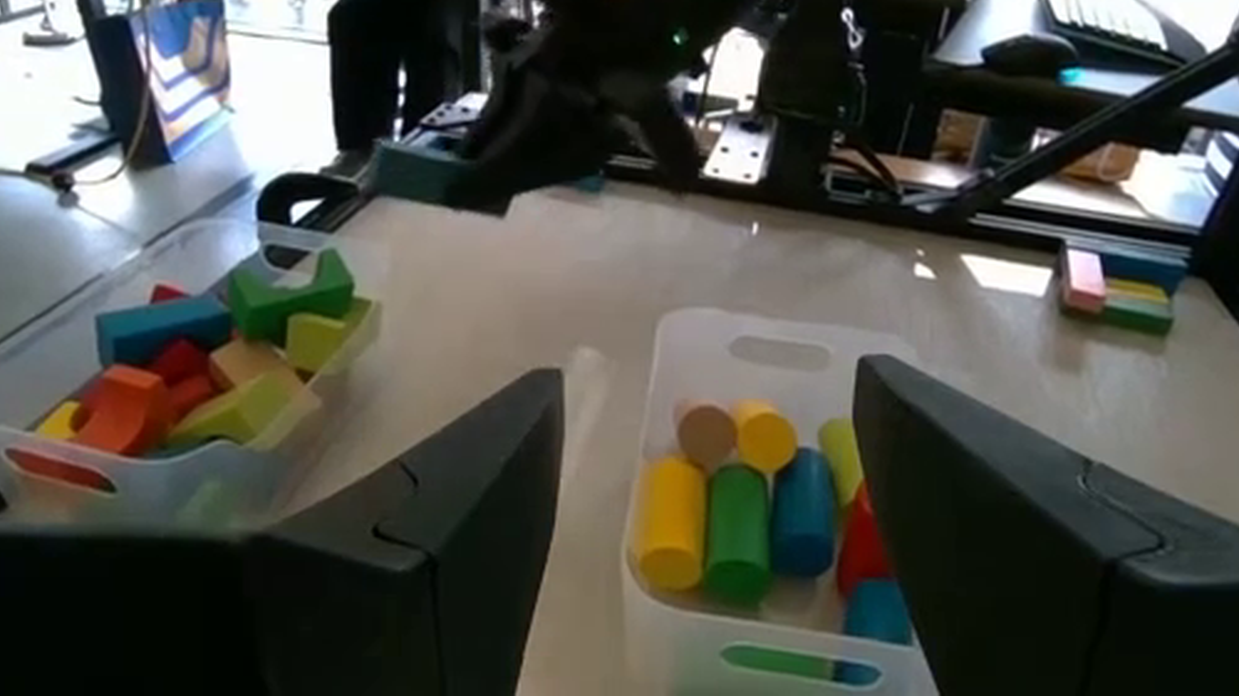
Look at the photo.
Operator: Taking the blue block seen at (140, 328) as the fixed target, in which direction, right or left, must the yellow cylinder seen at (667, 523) travel within the frame?
A. right
B. left
Robot: B
Operator: From the viewpoint of the camera, is the yellow cylinder to the right or left of the green block seen at (266, 303)?
A. left
B. right
Robot: B
Operator: Can you confirm whether the yellow cylinder is wider than 2 centimetres?
A. Yes
B. No
Robot: A
Operator: If the robot picked up the yellow cylinder, which way would it have to carry it in the image to reach the blue block seen at (140, 328), down or up?
A. up
B. down
Robot: A
